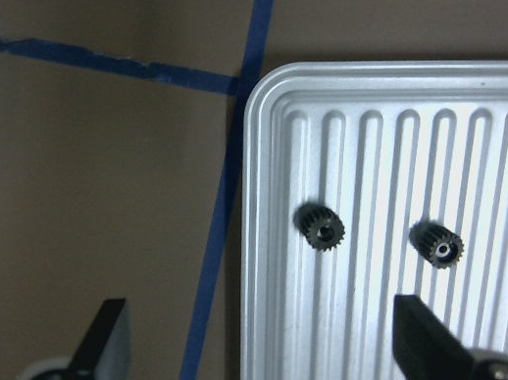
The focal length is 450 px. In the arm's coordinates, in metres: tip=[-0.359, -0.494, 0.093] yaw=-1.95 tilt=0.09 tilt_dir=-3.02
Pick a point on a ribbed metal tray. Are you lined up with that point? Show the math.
Ribbed metal tray: at (393, 144)
Where the gripper would land: (240, 226)
Offset right in the picture: about 0.083 m
Offset up in the picture: about 0.043 m
Picture right, in the arm's axes = (cos(yaw), sin(yaw)) = (cos(-1.95), sin(-1.95)) = (-0.370, -0.929)
Picture up, in the arm's axes = (-sin(yaw), cos(yaw)) = (0.929, -0.370)
Move = offset right * picture right + offset up * picture up = 0.083 * (-0.370, -0.929) + 0.043 * (0.929, -0.370) = (0.009, -0.093) m
Goal = tip + move = (-0.359, -0.494) + (0.009, -0.093) = (-0.350, -0.587) m
Length of the move = sqrt(0.009^2 + (-0.093)^2) = 0.093 m
Lined up (within 0.02 m)? 0.093 >= 0.02, so no
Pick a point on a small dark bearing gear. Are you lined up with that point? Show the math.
Small dark bearing gear: at (441, 247)
Where the gripper would land: (240, 226)
Offset right in the picture: about 0.113 m
Offset up in the picture: about -0.016 m
Picture right, in the arm's axes = (cos(yaw), sin(yaw)) = (cos(-1.95), sin(-1.95)) = (-0.370, -0.929)
Picture up, in the arm's axes = (-sin(yaw), cos(yaw)) = (0.929, -0.370)
Move = offset right * picture right + offset up * picture up = 0.113 * (-0.370, -0.929) + (-0.016) * (0.929, -0.370) = (-0.057, -0.099) m
Goal = tip + move = (-0.359, -0.494) + (-0.057, -0.099) = (-0.416, -0.593) m
Length of the move = sqrt((-0.057)^2 + (-0.099)^2) = 0.114 m
Lined up (within 0.02 m)? 0.114 >= 0.02, so no
